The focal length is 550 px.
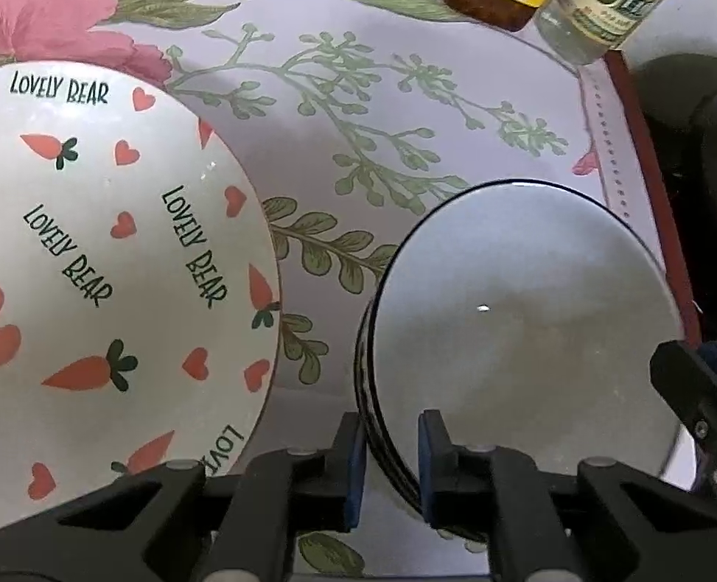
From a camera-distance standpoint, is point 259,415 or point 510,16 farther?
point 510,16

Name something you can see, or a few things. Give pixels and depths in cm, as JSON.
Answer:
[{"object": "floral cloth", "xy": [383, 86], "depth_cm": 32.8}, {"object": "white dark-rimmed bowl", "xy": [530, 329], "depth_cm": 20.8}, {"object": "carrot-and-rabbit bowl", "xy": [29, 292], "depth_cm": 18.8}]

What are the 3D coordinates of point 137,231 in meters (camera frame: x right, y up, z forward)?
(-0.091, 0.024, 0.212)

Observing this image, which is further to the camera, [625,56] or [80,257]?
[625,56]

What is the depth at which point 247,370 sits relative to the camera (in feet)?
0.615

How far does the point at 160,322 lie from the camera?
20.3cm

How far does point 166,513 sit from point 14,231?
0.172m

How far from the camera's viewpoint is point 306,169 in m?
0.282

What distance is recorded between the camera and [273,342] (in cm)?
18.9

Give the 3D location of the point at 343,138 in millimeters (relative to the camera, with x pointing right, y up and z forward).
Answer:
(-9, 85, 299)

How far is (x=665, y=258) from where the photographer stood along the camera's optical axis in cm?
37.3

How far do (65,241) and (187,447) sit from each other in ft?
0.319

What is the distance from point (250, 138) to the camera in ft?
0.909

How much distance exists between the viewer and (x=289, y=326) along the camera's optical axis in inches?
9.74

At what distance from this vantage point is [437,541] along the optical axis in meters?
0.232

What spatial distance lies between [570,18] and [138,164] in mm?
364

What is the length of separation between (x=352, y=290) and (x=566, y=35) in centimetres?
31.1

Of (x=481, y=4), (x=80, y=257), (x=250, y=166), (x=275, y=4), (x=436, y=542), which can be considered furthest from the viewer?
(x=481, y=4)
